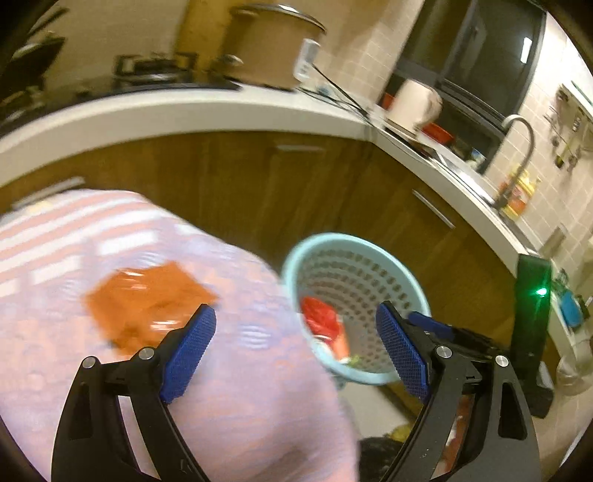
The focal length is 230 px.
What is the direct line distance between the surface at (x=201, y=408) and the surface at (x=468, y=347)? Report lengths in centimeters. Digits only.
20.4
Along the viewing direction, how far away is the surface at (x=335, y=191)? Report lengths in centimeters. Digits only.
69.0
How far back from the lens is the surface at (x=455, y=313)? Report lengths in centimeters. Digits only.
52.3
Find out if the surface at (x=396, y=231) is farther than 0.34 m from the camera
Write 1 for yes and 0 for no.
1
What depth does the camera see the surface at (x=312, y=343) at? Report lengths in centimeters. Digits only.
21.1
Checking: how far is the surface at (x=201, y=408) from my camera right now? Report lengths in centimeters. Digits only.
12.8
